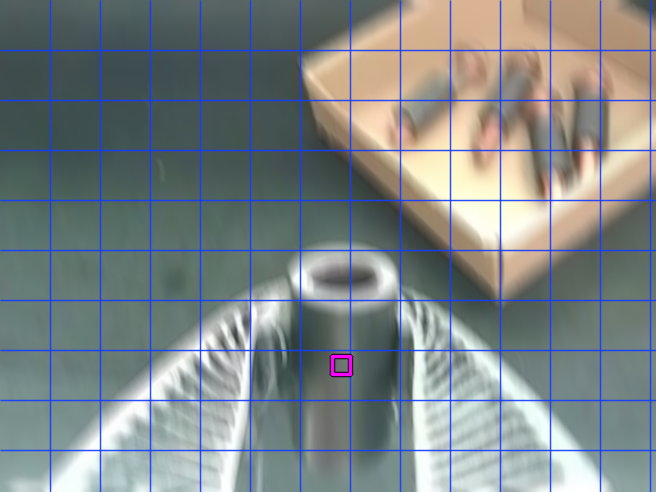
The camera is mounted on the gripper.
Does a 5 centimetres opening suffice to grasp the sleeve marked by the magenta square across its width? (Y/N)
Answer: Y
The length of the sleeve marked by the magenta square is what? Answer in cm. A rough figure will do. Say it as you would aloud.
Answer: four centimetres
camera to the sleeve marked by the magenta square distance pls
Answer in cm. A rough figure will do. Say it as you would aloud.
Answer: twelve centimetres
